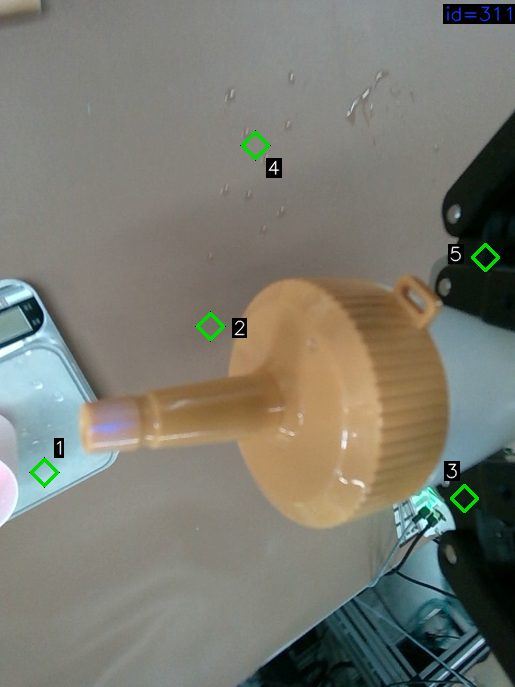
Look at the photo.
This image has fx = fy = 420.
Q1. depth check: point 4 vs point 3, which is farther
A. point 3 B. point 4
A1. B. point 4

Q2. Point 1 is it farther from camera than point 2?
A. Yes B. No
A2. B. No

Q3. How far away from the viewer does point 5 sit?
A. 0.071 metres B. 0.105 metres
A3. B. 0.105 metres

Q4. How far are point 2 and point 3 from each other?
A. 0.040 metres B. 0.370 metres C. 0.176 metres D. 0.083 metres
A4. B. 0.370 metres

